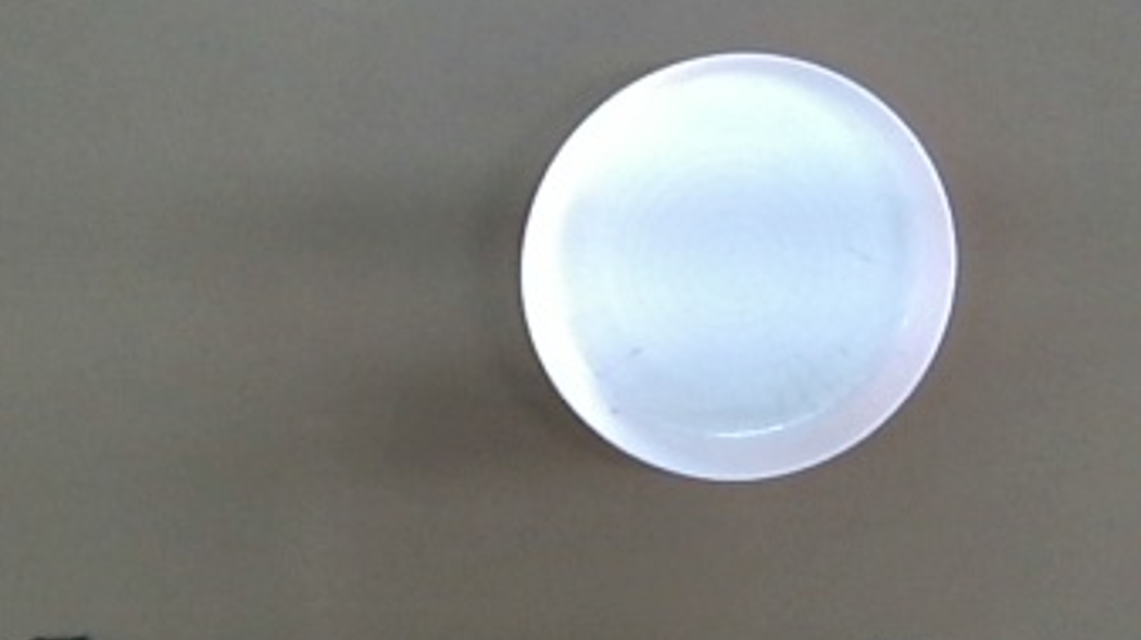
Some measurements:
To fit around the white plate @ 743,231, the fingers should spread seven inches.
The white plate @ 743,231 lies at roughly twenty-two inches from the camera.
